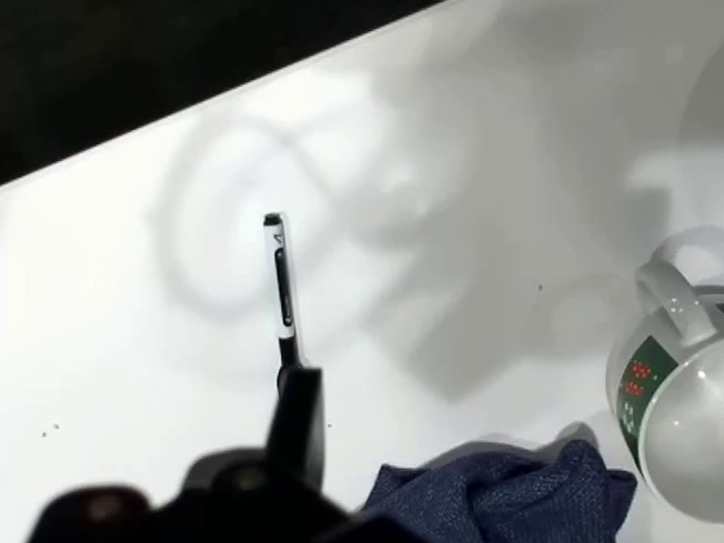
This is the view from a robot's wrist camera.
Are the camera and the spot at pixel (359,342) separated by more than 0.9 metres?
Answer: No.
Pick the nearer of the pen seen at (285,287) and the spot at pixel (114,128).
Answer: The pen seen at (285,287).
If I'm looking through this camera, how far away is the spot at pixel (137,81) (meters)?
Answer: 1.169 metres.
What's the 3D distance the spot at pixel (489,234) to the pen seen at (285,287) (meters)?
Answer: 0.124 metres.
From this vantage point, how far off is the spot at pixel (489,234) (meters)?
Answer: 0.482 metres.
does the camera sit more than 0.8 metres from the spot at pixel (468,100)
Answer: No.
Tell me the distance from the viewpoint to the spot at pixel (251,299). Measure in meters.
Answer: 0.490 metres.
